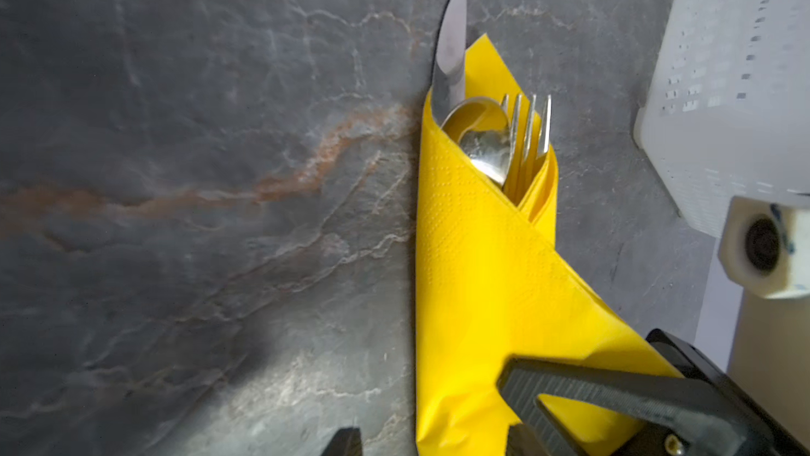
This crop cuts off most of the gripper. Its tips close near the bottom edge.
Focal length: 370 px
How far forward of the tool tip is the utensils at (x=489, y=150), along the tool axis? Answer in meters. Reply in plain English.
Along the tool axis, the utensils at (x=489, y=150) sits beyond the tool tip by 0.081 meters.
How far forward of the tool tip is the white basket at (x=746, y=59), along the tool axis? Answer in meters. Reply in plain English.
Along the tool axis, the white basket at (x=746, y=59) sits beyond the tool tip by 0.167 meters.
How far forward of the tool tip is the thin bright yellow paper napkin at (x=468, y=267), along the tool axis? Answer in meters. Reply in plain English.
Along the tool axis, the thin bright yellow paper napkin at (x=468, y=267) sits beyond the tool tip by 0.055 meters.
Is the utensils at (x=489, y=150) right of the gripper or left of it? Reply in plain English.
To reach the utensils at (x=489, y=150), the hand has to go right.
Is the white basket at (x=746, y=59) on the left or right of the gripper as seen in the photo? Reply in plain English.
Relative to the gripper, the white basket at (x=746, y=59) is on the right.
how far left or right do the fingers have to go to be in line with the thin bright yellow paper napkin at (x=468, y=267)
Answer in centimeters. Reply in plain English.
The lateral offset of the thin bright yellow paper napkin at (x=468, y=267) from the gripper fingertips is 1.7 centimeters to the right.
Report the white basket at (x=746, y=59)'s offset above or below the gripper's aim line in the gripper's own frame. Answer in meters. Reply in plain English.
In the end effector's frame, the vertical correction needed to align with the white basket at (x=746, y=59) is 0.079 meters up.
